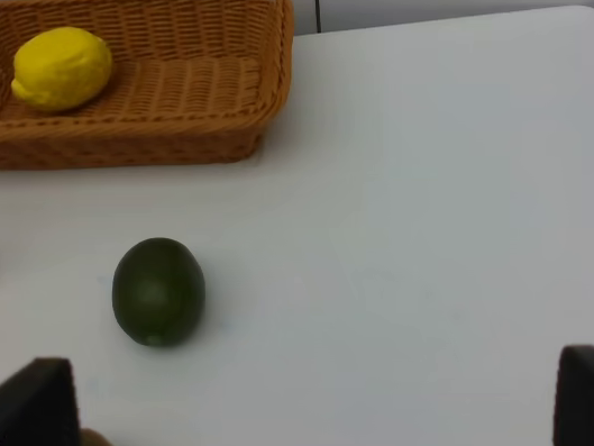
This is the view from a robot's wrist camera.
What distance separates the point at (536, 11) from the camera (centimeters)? about 65.8cm
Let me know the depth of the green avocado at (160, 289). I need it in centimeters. about 41.0cm
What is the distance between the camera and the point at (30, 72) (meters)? about 0.562m
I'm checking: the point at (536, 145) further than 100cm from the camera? no
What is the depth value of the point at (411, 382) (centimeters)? about 40.6cm
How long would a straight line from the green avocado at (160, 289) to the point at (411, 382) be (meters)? about 0.161m
